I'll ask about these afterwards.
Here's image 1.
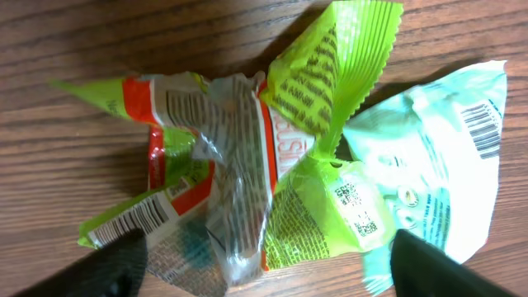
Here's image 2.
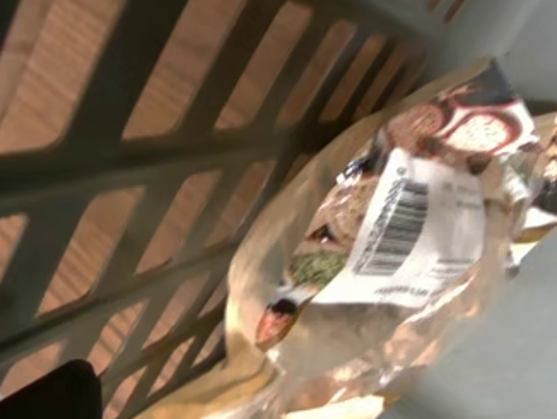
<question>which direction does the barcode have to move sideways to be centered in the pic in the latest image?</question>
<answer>left</answer>
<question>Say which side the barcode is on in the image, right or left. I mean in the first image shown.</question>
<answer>right</answer>
